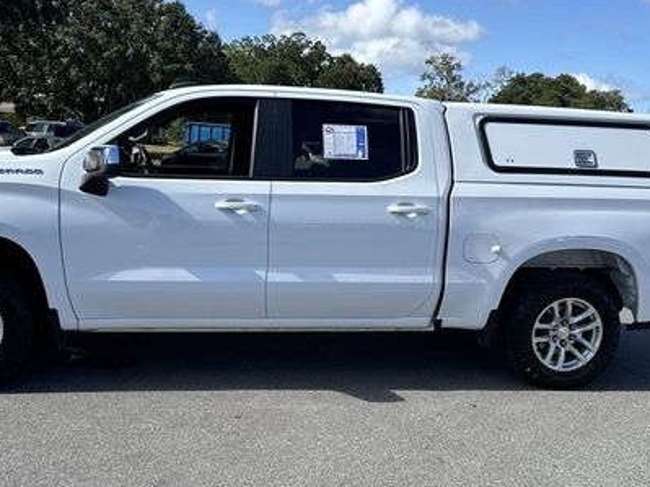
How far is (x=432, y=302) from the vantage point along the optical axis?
17.8 ft

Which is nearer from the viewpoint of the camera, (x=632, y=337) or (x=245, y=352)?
(x=245, y=352)

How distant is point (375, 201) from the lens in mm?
5207

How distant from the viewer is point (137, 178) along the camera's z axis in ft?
16.4

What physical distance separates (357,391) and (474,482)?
1436mm

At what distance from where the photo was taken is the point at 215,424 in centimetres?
464

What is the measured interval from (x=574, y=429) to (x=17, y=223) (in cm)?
356

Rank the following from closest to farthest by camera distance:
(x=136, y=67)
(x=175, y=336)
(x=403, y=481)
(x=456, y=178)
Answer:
(x=403, y=481) → (x=456, y=178) → (x=175, y=336) → (x=136, y=67)

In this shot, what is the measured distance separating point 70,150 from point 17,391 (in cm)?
154

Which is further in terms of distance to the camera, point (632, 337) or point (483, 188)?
point (632, 337)

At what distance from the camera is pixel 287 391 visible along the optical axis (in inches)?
209

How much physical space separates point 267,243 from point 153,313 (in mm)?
839

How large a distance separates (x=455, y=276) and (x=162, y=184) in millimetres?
1991

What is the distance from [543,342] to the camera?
5.63 m

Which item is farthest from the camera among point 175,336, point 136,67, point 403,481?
point 136,67

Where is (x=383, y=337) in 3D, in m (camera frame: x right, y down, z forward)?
(0.50, 0.81, 6.96)

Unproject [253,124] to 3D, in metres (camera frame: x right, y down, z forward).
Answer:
(-0.46, -0.76, 5.22)

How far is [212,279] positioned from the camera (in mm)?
5058

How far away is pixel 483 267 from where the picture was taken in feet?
17.8

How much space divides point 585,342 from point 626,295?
0.46m

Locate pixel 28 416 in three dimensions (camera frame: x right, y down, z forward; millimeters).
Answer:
(-1705, 993, 4596)

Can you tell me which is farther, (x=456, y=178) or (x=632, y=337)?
(x=632, y=337)

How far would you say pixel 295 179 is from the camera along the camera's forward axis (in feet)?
16.9
